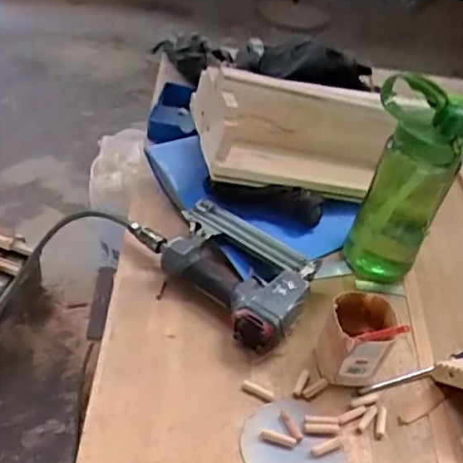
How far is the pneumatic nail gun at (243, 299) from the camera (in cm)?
83.3
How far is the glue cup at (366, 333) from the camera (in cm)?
73.9
